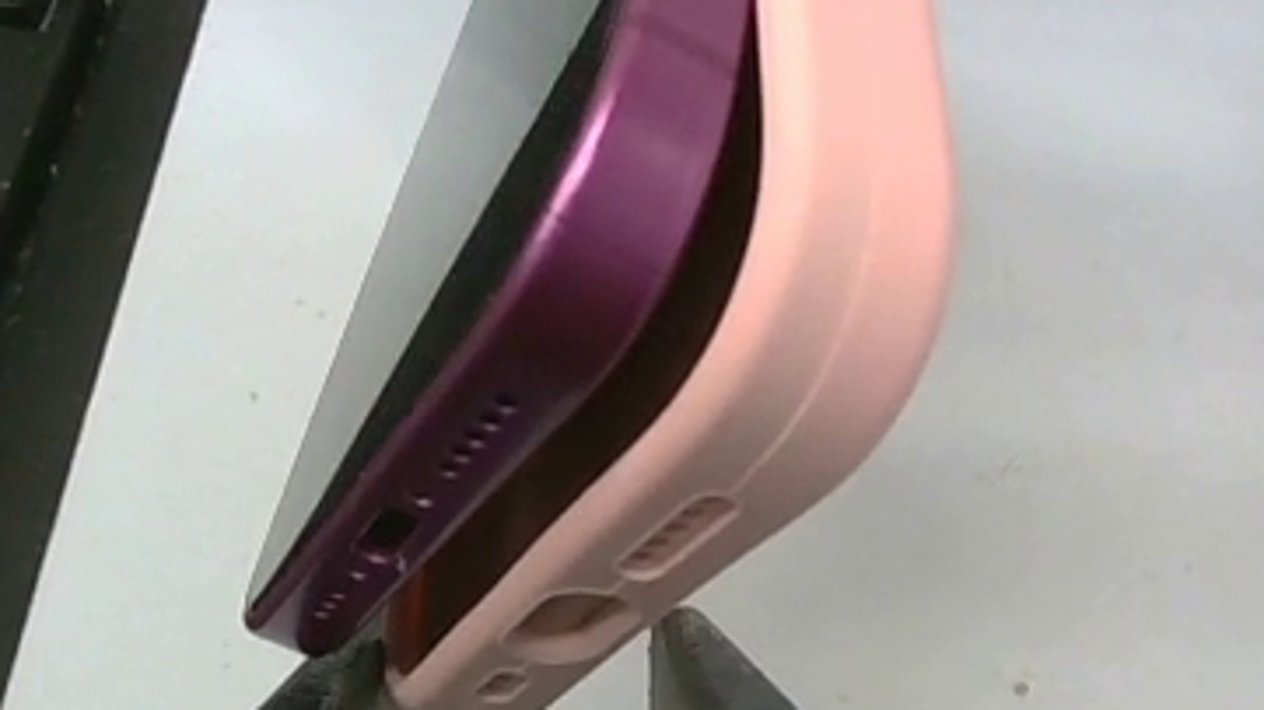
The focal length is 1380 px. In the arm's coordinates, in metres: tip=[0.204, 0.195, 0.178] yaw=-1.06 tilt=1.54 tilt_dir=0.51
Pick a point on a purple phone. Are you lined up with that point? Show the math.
Purple phone: pixel (568, 148)
Spot straight below the gripper: (529, 634)
Offset right in the image ≈ -0.008 m (measured in the arm's xy plane; from this camera angle, the point appears right of the landing spot)
Offset up in the image ≈ -0.020 m (measured in the arm's xy plane; from this camera angle, the point appears above the landing spot)
Image right, in the arm's axes = (cos(yaw), sin(yaw)) = (cos(-1.06), sin(-1.06)) = (0.489, -0.872)
Image up, in the arm's axes = (-sin(yaw), cos(yaw)) = (0.872, 0.489)
Move = offset right · image right + offset up · image up = -0.008 · (0.489, -0.872) + (-0.020) · (0.872, 0.489) = (-0.021, -0.003) m
Goal = tip + move = (0.204, 0.195) + (-0.021, -0.003) = (0.183, 0.192) m
Distance to move = √((-0.021)² + (-0.003)²) = 0.021 m
Lined up (within 0.02 m)? 0.021 ≥ 0.02, so no
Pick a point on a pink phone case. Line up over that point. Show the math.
Pink phone case: pixel (800, 382)
Spot straight below the gripper: (529, 634)
Offset right in the image ≈ 0.005 m
Offset up in the image ≈ -0.029 m (measured in the arm's xy plane; from this camera angle, the point appears above the landing spot)
Image right, in the arm's axes = (cos(yaw), sin(yaw)) = (cos(-1.06), sin(-1.06)) = (0.489, -0.872)
Image up, in the arm's axes = (-sin(yaw), cos(yaw)) = (0.872, 0.489)
Move = offset right · image right + offset up · image up = 0.005 · (0.489, -0.872) + (-0.029) · (0.872, 0.489) = (-0.023, -0.019) m
Goal = tip + move = (0.204, 0.195) + (-0.023, -0.019) = (0.181, 0.176) m
Distance to move = √((-0.023)² + (-0.019)²) = 0.030 m
Lined up before moving (within 0.02 m)? 0.030 ≥ 0.02, so no
